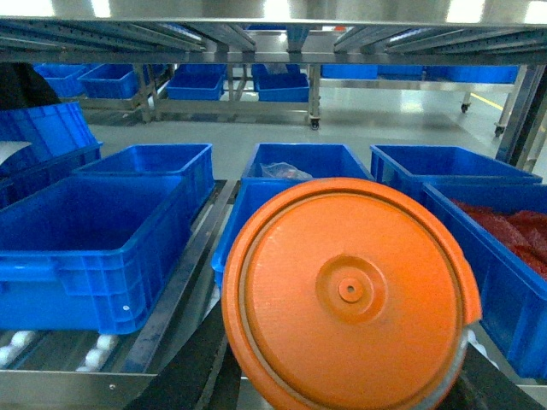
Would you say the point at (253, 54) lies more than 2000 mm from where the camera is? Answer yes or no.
no
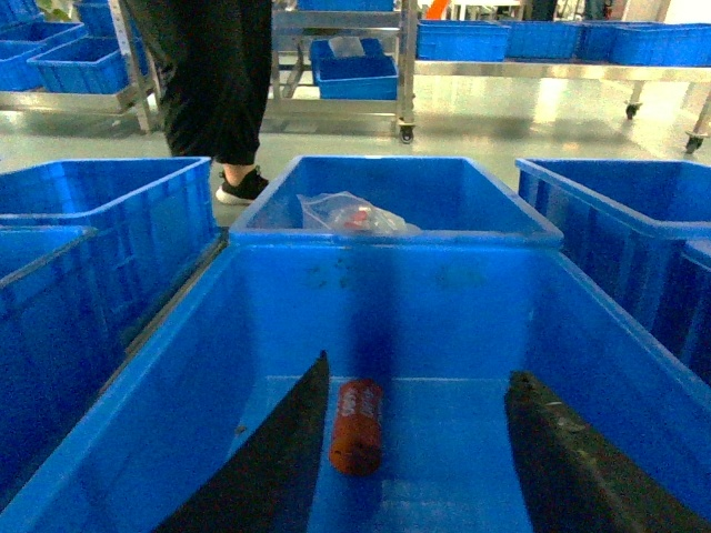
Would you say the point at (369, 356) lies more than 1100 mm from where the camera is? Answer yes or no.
no
